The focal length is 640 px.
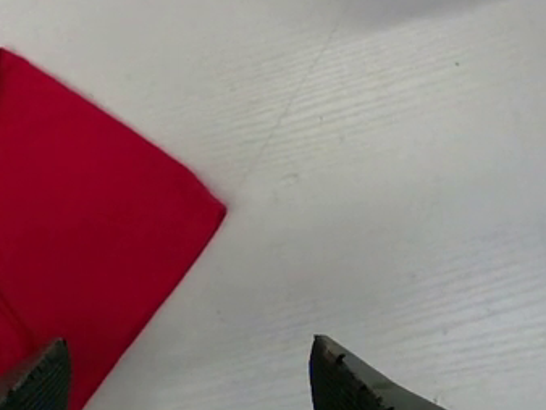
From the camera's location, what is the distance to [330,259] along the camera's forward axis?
32.8 centimetres

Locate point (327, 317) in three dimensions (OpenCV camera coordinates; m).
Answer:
(0.027, 0.058, 0.330)

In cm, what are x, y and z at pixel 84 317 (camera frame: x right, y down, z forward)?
(-10.6, 6.3, 34.6)

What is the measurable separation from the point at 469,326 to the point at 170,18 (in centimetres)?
21.6

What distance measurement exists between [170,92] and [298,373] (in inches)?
6.38

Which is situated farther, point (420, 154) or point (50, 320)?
point (50, 320)

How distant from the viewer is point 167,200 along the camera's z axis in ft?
1.101

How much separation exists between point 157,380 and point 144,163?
12.0 centimetres

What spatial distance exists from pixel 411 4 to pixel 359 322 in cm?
15.6

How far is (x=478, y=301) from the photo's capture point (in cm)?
32.1

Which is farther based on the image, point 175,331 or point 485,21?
point 175,331

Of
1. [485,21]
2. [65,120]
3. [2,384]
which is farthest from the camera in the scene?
[65,120]

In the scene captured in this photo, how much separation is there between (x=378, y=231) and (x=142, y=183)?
0.409ft

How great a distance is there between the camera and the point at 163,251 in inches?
13.30

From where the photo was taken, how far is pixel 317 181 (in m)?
0.327

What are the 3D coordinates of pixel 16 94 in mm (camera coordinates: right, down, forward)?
(-141, -61, 343)

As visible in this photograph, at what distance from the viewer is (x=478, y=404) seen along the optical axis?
32.3 cm

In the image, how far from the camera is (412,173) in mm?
321

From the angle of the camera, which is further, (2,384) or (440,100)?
(440,100)

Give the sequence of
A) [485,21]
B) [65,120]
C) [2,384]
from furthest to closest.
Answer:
[65,120] → [485,21] → [2,384]

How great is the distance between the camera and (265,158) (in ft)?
1.082

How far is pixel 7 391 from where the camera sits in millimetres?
102

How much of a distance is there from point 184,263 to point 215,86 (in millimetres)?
94
